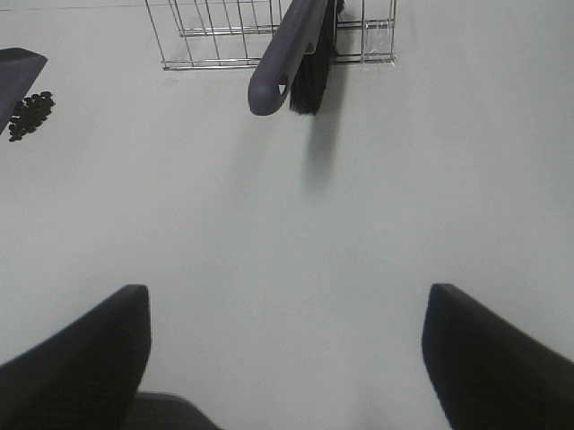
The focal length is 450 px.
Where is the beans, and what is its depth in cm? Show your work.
Pixel: (28, 112)
Edge pixels: (9, 134), (50, 92)
Apparent span = sqrt((50 - 9)**2 + (134 - 92)**2) = 59 px
Real span ~ 7.6 cm
Distance from the camera = focal length * real span / apparent span = 450 * 7.6 / 59 = 58.0 cm
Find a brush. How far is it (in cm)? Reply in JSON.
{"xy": [287, 54], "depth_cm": 35.4}
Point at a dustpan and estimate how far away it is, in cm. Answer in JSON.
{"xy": [13, 66], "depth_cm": 61.4}
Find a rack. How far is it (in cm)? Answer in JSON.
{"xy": [206, 35], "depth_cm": 63.1}
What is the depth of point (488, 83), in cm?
51.8
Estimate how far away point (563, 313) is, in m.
0.34
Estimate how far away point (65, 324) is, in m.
0.37
